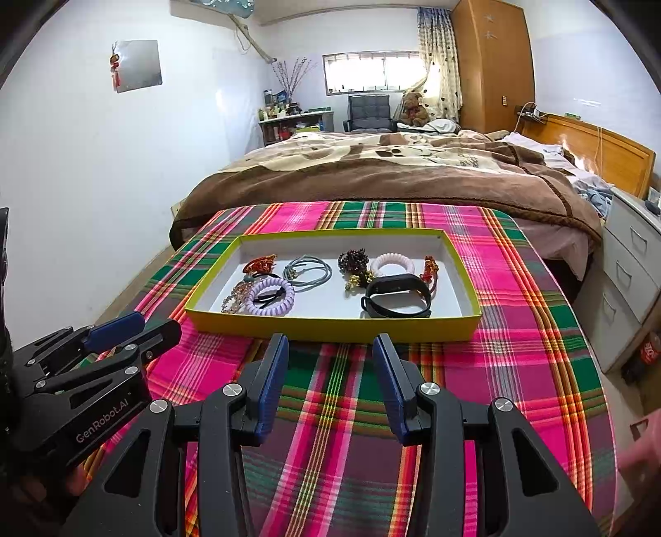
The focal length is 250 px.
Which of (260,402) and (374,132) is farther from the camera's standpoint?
(374,132)

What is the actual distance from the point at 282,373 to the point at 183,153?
194.6 centimetres

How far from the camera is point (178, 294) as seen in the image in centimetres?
30.2

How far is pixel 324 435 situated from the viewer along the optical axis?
0.155 meters

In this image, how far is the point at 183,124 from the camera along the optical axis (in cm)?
138.8

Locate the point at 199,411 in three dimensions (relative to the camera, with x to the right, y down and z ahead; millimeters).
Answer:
(-44, 46, 70)

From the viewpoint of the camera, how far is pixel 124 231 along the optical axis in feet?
3.646

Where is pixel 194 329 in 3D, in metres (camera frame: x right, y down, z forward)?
(-0.148, 0.058, 0.249)

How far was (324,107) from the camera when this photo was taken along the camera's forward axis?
2497mm

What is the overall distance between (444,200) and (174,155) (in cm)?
170.2

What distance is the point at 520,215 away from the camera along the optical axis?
0.608 metres

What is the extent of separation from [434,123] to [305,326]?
9.212 feet

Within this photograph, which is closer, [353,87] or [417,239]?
[417,239]

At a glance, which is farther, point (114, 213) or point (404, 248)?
point (114, 213)

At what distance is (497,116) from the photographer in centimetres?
147.9

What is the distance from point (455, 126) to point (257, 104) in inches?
84.80

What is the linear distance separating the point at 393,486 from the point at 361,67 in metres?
3.293

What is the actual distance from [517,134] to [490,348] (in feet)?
6.976

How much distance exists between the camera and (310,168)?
33.05 inches

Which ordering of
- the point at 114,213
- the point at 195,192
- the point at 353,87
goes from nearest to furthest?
1. the point at 195,192
2. the point at 114,213
3. the point at 353,87

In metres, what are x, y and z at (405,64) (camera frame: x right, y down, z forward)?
(0.866, -2.380, 2.000)

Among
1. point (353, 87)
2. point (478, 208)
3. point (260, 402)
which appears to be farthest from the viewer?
point (353, 87)

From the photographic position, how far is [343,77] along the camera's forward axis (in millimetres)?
2273
